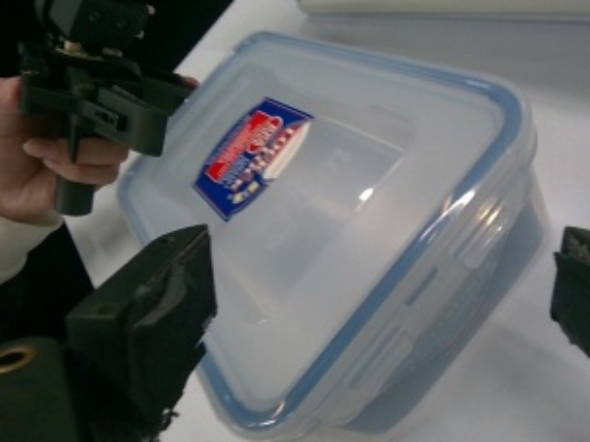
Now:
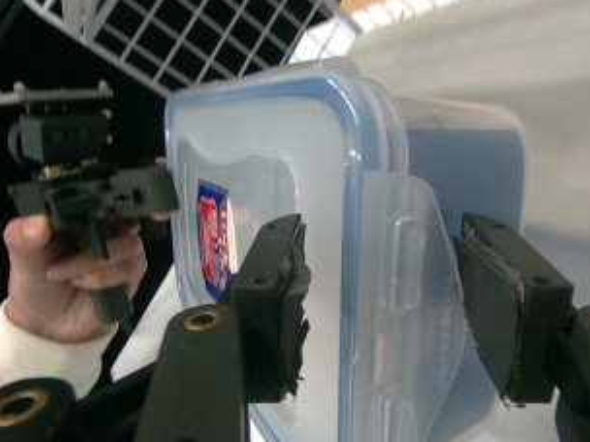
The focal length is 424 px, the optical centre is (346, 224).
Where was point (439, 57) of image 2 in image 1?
out of view
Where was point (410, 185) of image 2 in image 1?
moved
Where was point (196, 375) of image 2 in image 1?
on the gripper
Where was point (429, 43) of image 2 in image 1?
out of view
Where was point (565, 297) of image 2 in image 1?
on the gripper
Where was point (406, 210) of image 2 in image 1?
moved
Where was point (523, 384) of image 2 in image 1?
on the gripper
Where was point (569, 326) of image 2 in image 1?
on the gripper
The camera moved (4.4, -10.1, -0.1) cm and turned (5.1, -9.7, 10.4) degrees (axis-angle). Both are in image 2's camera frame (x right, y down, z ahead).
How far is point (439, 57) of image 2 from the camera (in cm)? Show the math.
Match in image 1: out of view, so can't triangulate
Estimated depth: about 29.5 cm
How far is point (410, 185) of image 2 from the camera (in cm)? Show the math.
Match in image 1: it moved, so can't triangulate
Estimated depth: about 8.6 cm
